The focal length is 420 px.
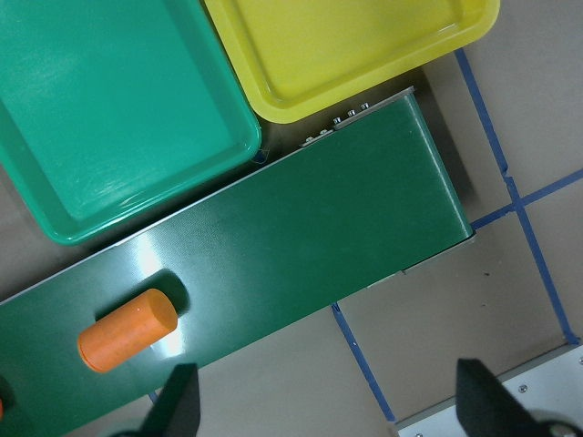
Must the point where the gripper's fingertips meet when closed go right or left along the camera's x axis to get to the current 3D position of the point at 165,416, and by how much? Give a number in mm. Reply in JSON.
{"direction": "left", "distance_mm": 46}

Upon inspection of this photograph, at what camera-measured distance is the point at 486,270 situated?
0.491 m

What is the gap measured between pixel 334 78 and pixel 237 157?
5.17 inches

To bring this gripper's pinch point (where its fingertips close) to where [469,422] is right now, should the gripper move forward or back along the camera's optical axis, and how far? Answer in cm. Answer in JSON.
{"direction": "back", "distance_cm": 2.6}

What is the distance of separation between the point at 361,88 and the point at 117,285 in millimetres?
307

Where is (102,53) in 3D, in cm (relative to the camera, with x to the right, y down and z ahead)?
(-19.4, -16.8, 43.0)

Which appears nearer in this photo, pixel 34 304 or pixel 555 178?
pixel 34 304

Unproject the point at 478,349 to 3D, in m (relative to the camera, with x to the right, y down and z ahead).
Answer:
(0.224, 0.158, 0.511)

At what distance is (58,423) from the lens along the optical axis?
1.417ft

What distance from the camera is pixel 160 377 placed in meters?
0.427

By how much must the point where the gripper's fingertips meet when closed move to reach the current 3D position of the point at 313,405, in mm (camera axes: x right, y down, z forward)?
(13, 171, 357)

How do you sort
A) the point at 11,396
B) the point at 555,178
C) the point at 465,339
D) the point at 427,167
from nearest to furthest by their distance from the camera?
the point at 427,167, the point at 11,396, the point at 555,178, the point at 465,339

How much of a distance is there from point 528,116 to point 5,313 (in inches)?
22.62

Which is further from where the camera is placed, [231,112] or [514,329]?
[514,329]

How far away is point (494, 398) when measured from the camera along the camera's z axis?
4.65 inches

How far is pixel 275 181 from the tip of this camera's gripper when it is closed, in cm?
25.3

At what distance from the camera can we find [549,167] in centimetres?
47.0

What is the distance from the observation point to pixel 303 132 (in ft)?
1.493

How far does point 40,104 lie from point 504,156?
1.632 ft

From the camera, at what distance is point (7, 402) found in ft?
1.404

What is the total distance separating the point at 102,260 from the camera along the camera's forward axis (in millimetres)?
406

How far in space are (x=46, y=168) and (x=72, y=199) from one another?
0.134ft

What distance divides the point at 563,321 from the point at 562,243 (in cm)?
9.9

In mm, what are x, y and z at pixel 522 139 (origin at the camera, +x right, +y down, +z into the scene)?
(251, -87, 463)

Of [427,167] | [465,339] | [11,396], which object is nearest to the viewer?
[427,167]

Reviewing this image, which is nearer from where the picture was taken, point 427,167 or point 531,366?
point 427,167

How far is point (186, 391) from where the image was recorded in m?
0.129
